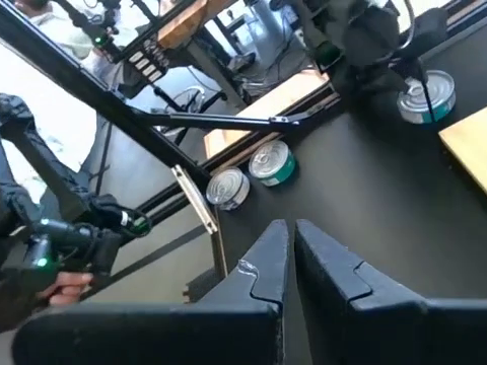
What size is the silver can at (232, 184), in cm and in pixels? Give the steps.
Real span ≈ 8.2 cm
Endpoints: (213, 204), (243, 174)
Apparent span = √((243 − 213)² + (204 − 174)²) = 42 px
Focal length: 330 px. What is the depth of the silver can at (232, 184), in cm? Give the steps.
Depth = focal length × real span ÷ apparent span = 330 × 8.2 ÷ 42 = 64.4 cm
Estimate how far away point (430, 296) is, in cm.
39.5
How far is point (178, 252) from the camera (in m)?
1.90
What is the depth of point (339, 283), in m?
0.06
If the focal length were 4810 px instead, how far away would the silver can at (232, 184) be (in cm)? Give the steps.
Depth = focal length × real span ÷ apparent span = 4810 × 8.2 ÷ 42 = 939.1 cm
